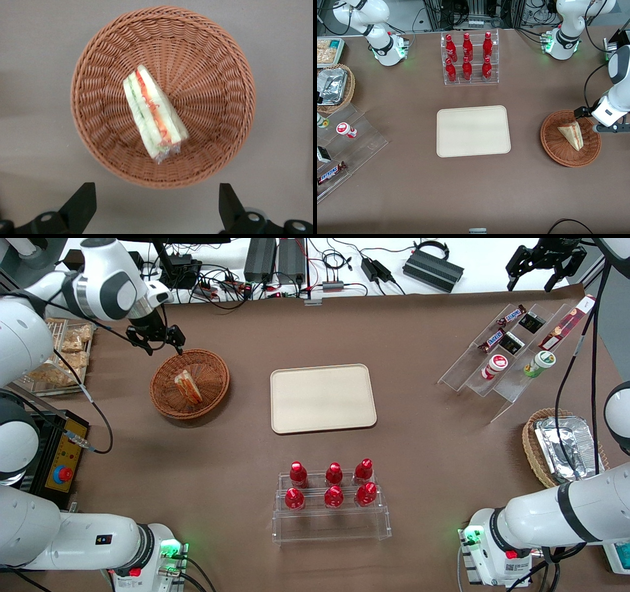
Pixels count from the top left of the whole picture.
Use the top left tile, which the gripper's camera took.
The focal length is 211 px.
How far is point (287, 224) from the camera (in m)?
0.098
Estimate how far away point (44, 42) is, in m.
0.359
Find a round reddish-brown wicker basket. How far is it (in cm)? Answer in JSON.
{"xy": [216, 56], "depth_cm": 33.7}
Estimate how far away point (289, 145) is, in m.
0.407
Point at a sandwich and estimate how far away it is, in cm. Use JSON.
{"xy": [154, 114], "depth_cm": 28.9}
